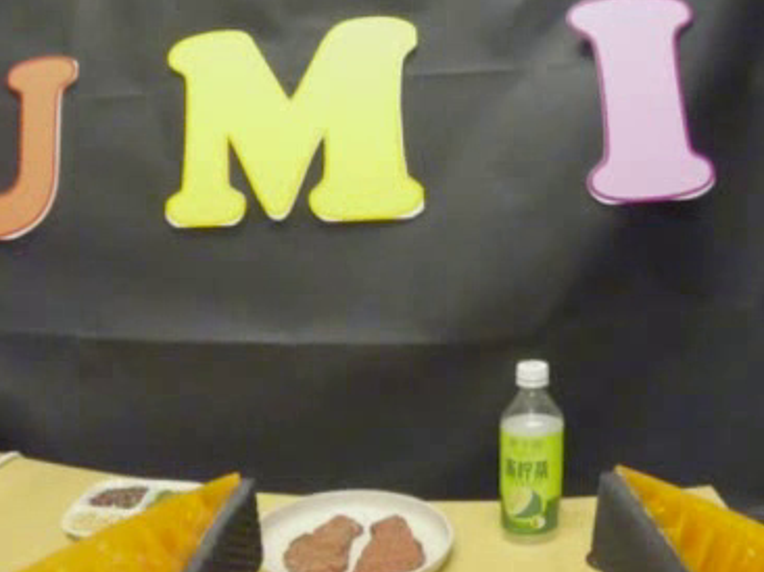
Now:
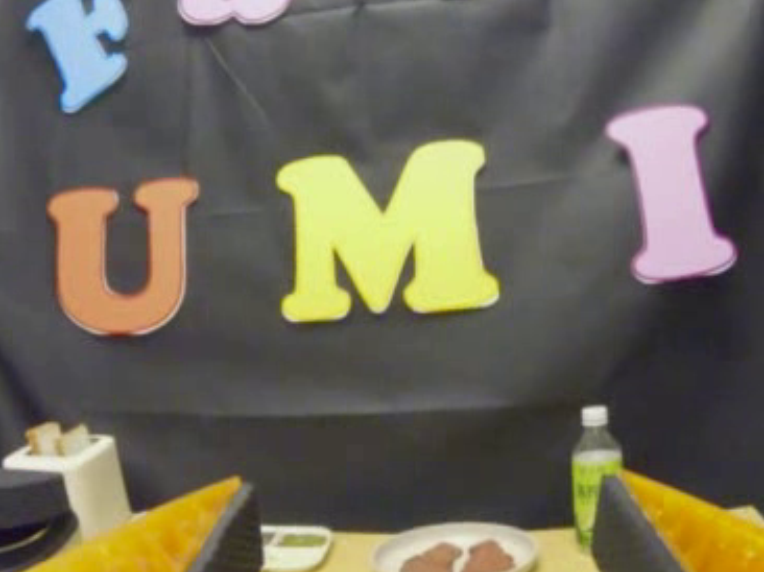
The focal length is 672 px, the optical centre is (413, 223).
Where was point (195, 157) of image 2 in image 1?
[78, 33]
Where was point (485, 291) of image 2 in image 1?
[407, 199]
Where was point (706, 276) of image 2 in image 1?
[675, 200]
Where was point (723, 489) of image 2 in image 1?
[676, 461]
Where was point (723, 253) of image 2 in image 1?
[698, 175]
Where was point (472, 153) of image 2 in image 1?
[403, 33]
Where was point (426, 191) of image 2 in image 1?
[344, 75]
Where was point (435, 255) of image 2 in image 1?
[349, 153]
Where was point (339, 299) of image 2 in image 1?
[232, 201]
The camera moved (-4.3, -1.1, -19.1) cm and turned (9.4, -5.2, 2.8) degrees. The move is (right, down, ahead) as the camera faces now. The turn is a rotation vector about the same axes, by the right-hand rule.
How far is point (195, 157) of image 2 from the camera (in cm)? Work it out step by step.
In image 1: (78, 33)
Lens distortion: too large to triangulate
Depth ~ 118.0 cm
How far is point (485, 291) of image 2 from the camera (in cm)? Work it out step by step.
In image 1: (407, 199)
Lens distortion: too large to triangulate
Depth ~ 108.8 cm
